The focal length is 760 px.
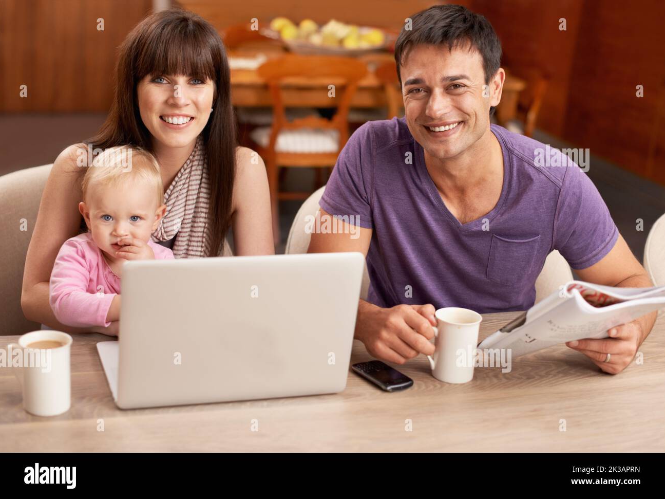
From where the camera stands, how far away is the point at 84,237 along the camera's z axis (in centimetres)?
149

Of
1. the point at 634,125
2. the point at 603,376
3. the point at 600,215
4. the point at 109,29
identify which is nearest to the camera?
the point at 603,376

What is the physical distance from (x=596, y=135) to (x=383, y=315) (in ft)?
15.2

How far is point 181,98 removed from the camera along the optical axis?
1.58 metres

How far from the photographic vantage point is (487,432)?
3.70 feet

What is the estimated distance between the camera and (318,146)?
3736 millimetres

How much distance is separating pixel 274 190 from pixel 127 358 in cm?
285

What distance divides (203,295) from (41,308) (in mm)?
655

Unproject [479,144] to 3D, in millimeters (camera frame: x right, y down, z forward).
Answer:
(313, -222, 1603)

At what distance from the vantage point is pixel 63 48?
6.17 m

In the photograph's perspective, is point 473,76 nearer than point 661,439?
No

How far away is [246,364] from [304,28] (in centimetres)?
364

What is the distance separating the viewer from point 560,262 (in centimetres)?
182

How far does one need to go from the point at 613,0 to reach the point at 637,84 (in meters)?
0.68

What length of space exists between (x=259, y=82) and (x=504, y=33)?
411 centimetres

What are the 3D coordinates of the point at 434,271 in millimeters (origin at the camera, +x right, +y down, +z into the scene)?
(230, 48, 1697)

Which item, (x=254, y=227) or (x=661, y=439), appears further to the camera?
(x=254, y=227)

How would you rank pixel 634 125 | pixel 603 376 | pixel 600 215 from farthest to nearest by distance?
1. pixel 634 125
2. pixel 600 215
3. pixel 603 376

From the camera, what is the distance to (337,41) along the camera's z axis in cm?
428

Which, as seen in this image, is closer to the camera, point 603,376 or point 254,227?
point 603,376

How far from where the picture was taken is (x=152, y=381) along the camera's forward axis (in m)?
1.10

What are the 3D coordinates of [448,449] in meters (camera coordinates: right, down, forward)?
(0.17, 0.29, 1.08)

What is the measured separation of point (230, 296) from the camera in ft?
3.43
